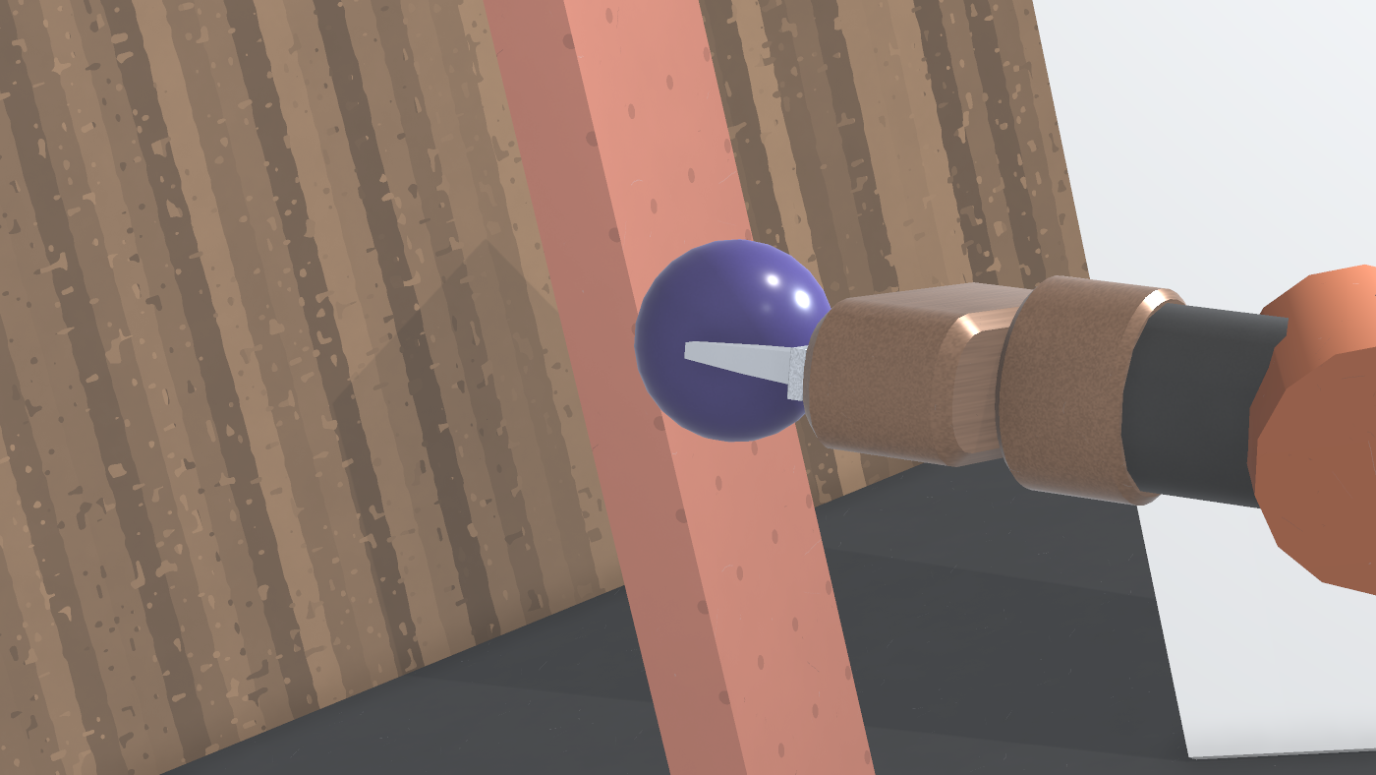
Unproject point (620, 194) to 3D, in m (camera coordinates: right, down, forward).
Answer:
(-0.032, -0.091, 2.129)

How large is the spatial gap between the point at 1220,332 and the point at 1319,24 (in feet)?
6.160

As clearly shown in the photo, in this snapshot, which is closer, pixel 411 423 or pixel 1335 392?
pixel 1335 392

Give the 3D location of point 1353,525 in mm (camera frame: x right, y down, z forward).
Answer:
(198, 41, 1348)

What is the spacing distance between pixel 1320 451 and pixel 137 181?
2625 mm

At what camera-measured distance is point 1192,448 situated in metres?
1.382

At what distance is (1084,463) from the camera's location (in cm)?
140.1

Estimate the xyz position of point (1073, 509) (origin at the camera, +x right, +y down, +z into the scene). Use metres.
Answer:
(0.349, 0.111, 4.090)

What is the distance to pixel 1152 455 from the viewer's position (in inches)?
54.79

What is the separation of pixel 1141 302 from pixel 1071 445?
0.162 feet

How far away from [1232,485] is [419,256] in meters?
2.669

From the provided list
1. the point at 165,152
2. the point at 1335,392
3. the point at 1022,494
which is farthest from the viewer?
the point at 1022,494

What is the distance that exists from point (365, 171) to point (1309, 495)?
2684 millimetres

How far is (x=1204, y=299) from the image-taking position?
131.34 inches

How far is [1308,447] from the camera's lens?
1341 mm

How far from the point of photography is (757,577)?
2.232m

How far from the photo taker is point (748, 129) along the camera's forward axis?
13.665 feet

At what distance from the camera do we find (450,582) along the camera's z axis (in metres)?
4.081

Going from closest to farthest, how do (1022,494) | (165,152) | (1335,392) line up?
(1335,392) < (165,152) < (1022,494)

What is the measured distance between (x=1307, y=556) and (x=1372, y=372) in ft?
0.197

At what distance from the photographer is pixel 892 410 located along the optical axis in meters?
1.391

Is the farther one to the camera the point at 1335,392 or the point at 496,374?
the point at 496,374
